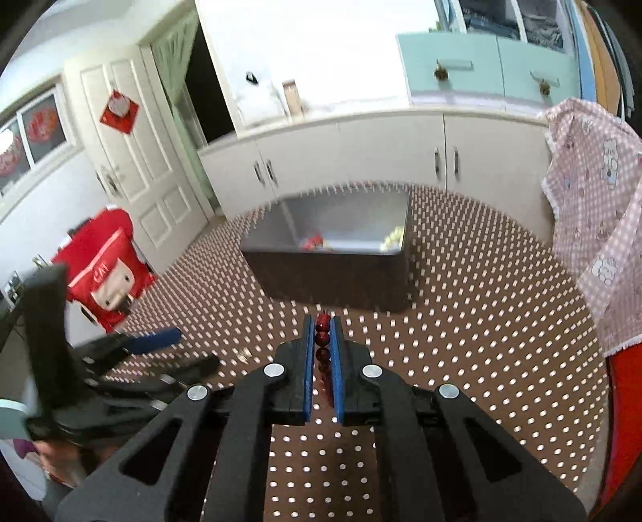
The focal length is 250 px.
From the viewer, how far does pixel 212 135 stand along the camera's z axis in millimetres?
1988

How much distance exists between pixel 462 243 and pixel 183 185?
89.03 inches

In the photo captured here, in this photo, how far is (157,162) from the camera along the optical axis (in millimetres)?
1600

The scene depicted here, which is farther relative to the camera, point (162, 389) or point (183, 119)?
point (183, 119)

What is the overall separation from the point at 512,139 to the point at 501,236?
0.655m

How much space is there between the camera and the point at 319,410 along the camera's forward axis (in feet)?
0.502

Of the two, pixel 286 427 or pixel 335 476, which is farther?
pixel 286 427

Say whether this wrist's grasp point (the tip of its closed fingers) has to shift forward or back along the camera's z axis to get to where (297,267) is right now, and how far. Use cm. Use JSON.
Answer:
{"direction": "forward", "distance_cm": 7.2}

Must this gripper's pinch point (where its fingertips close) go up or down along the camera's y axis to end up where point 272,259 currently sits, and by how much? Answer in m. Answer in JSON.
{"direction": "up", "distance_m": 0.040}

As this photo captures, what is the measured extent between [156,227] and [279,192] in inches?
47.65

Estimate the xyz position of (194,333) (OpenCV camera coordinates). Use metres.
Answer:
(-0.134, 0.075, 0.237)

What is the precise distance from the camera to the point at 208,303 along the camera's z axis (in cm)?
27.1

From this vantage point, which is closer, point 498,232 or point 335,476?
point 335,476

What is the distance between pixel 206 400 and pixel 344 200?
0.725ft

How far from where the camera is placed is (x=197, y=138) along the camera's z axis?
1.983 m

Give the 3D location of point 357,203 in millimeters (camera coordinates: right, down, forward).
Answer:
(39, -60, 244)

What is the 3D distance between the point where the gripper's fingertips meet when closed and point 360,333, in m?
0.076

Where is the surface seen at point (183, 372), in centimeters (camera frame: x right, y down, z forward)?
(-9.2, 7.4, 13.9)

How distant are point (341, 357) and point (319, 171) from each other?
94.7cm

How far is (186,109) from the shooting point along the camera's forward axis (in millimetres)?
1773

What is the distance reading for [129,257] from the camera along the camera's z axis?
0.774 metres

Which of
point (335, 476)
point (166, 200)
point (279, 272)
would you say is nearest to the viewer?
point (335, 476)

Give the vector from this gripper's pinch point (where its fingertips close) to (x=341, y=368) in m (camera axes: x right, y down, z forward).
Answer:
(0.007, -0.001, -0.049)

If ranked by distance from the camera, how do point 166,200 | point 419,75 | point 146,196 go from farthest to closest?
point 166,200, point 146,196, point 419,75

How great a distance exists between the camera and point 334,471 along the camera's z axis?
116mm

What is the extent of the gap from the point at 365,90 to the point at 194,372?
132.3 centimetres

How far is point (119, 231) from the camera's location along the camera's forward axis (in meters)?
0.735
